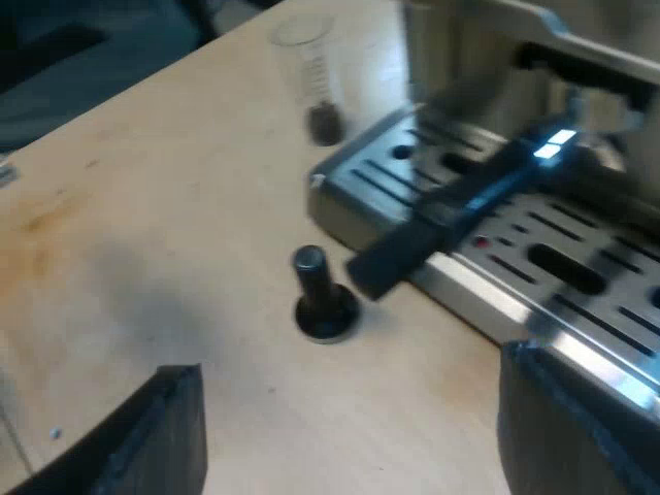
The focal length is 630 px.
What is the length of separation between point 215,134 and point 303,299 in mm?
279

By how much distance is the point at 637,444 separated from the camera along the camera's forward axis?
79 mm

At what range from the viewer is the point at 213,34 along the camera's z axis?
1.34m

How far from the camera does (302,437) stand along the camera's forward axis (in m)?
0.42

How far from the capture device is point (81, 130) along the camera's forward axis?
72.7 centimetres

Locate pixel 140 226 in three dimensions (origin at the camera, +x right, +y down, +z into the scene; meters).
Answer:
(-0.187, -0.031, 0.596)

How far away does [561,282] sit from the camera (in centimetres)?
39.2

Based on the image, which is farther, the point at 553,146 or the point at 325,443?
the point at 325,443

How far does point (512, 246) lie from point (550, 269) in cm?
2.9

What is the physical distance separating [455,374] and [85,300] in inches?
12.63

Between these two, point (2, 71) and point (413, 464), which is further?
point (2, 71)

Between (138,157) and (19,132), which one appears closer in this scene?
(138,157)

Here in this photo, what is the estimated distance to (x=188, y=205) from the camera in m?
0.60

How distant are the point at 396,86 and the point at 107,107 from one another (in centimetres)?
34.3

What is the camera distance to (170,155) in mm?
664

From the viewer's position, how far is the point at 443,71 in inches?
19.76

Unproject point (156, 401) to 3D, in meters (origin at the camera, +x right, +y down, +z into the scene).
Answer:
(-0.028, 0.022, 0.097)

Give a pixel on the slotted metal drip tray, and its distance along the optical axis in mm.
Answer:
(578, 278), 397 mm
